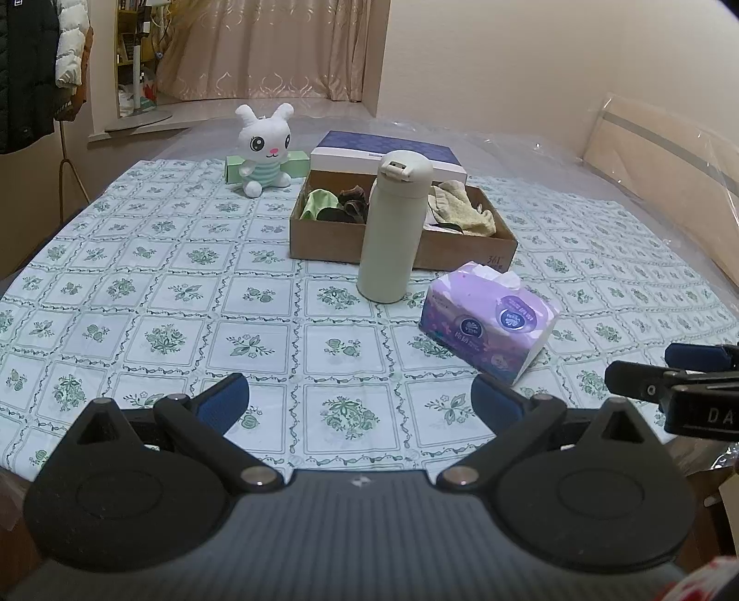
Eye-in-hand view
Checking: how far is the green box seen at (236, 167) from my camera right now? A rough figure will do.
68 centimetres.
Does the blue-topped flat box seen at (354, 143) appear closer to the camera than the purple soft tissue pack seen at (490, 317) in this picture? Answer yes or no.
No.
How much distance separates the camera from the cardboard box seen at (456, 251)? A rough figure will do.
49 centimetres.
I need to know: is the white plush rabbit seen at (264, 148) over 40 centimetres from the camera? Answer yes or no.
Yes.
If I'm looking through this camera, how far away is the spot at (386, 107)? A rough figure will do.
140 centimetres.
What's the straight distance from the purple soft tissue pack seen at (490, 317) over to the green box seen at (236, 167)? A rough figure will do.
61 centimetres.
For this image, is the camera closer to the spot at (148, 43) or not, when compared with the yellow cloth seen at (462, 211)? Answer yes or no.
No.
